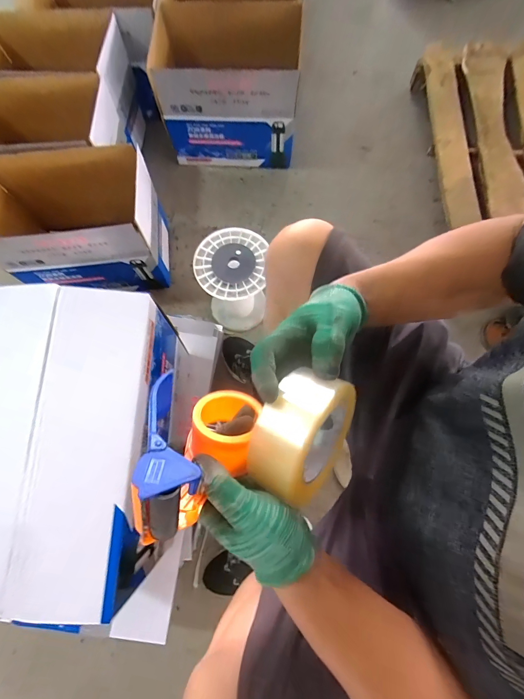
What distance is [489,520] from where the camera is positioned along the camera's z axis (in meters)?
0.211

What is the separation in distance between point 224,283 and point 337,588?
628 millimetres

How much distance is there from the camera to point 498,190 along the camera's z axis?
964 millimetres

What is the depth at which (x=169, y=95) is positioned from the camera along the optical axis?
894 mm

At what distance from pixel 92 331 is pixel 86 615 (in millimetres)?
351

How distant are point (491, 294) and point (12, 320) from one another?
0.597 m

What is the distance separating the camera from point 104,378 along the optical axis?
446 mm

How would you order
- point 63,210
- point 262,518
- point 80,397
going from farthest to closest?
point 63,210, point 80,397, point 262,518

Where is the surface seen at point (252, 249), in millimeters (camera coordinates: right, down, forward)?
(-27, -234, 759)

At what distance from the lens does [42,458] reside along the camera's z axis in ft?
1.220

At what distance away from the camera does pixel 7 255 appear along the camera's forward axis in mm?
730

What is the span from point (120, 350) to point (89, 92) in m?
0.837

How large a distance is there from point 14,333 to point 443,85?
4.558 ft

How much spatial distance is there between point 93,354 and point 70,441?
0.427 feet

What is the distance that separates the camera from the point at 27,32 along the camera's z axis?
0.924 meters

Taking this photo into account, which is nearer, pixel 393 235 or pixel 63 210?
pixel 63 210

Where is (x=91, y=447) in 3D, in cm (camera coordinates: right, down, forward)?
(-25.4, 14.8, 41.6)

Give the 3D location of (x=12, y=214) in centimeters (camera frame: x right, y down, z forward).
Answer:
(-71.0, -37.1, 85.6)

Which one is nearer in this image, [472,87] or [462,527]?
[462,527]

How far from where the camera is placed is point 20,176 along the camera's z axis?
797 mm

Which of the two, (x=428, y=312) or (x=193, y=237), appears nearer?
(x=428, y=312)

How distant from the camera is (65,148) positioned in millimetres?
768

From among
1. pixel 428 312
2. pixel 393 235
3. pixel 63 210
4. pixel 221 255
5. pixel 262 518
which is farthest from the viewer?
pixel 393 235
